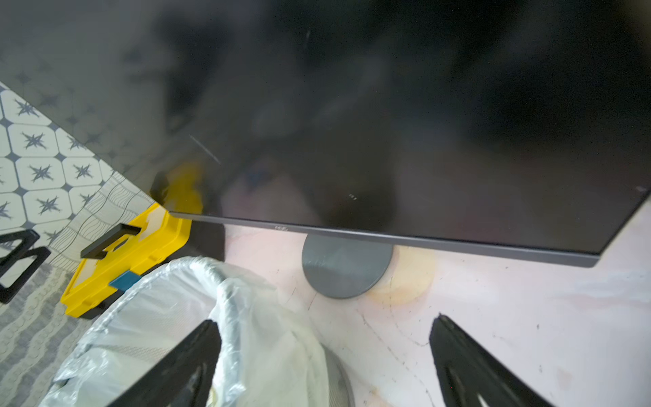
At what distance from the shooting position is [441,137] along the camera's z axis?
141mm

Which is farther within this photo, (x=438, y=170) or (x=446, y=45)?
(x=438, y=170)

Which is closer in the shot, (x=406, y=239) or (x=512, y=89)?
(x=512, y=89)

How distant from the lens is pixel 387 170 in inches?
6.94

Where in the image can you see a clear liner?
(197, 317)

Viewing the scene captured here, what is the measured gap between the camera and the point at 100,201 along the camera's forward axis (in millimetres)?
705

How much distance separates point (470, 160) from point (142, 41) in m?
0.244

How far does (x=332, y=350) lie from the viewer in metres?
0.381

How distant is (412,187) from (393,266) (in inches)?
10.75

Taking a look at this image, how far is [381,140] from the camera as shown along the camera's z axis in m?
0.158

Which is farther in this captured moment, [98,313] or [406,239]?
[98,313]

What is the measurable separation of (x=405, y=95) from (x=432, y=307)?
33.1 cm

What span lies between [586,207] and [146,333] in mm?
471

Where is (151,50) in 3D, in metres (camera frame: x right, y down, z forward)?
(-0.128, -0.104, 0.170)

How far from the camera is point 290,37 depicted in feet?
0.421

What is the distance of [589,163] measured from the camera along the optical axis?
123 millimetres

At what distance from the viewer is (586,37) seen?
0.089 meters

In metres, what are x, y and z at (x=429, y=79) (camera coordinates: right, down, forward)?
(0.056, -0.059, 0.120)
